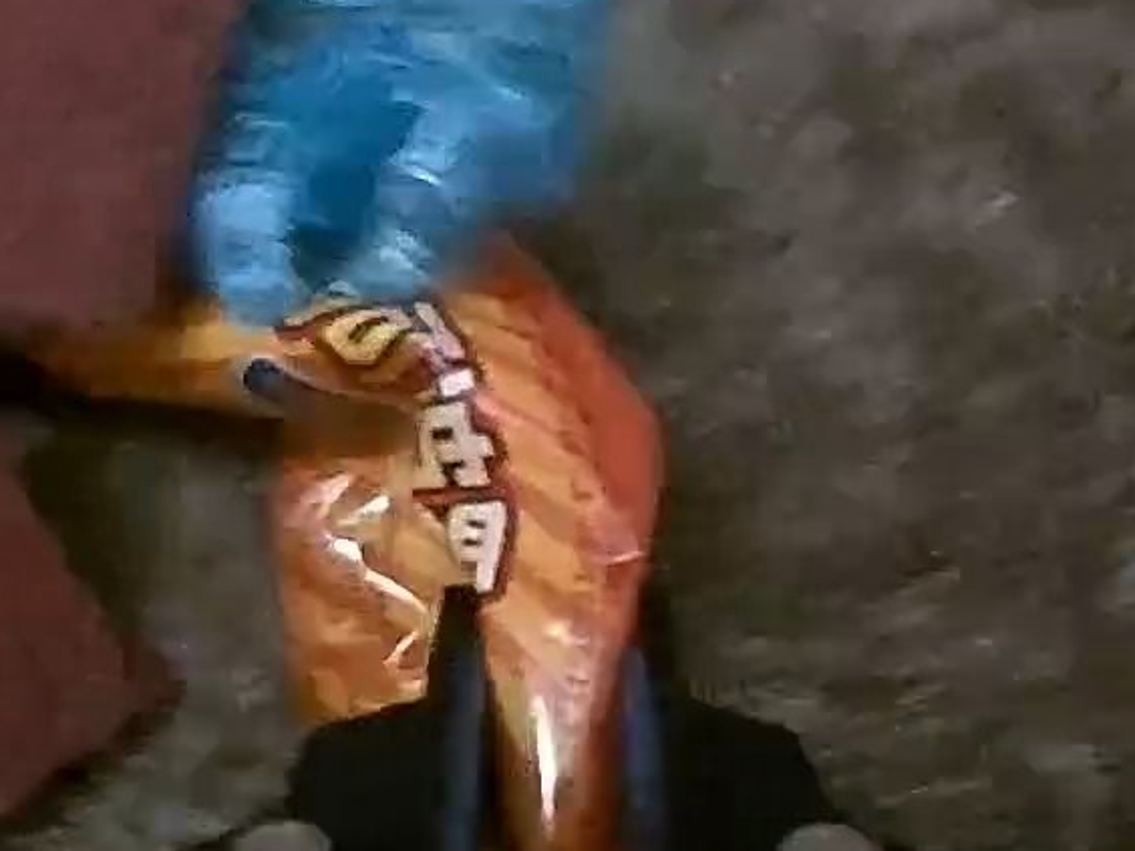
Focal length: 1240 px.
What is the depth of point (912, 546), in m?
0.144
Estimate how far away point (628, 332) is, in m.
0.167
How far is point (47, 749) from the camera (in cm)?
12.0
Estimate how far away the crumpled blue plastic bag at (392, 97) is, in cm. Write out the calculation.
Actual size ≈ 4.3 cm
Opposite edges: (224, 60), (585, 141)
Size in the image = √((585 − 224)² + (141 − 60)²) = 370 px
Distance = focal length × actual size ÷ size in the image = 1240 × 4.3 ÷ 370 = 14.4 cm
